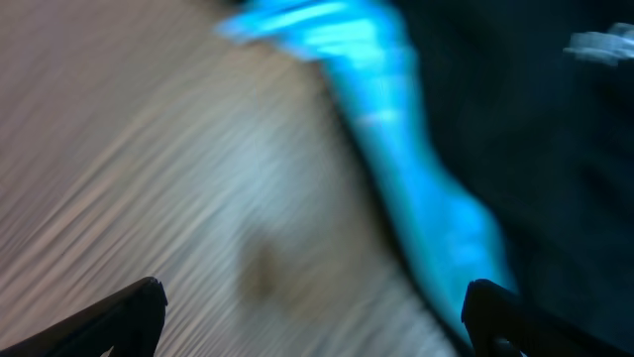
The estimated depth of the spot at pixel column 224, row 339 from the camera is 18 centimetres.
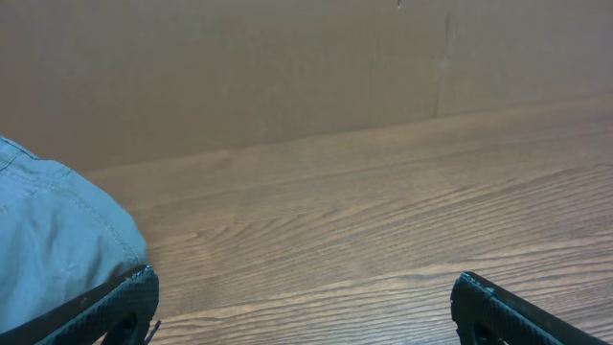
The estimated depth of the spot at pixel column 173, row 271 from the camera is 34 centimetres.
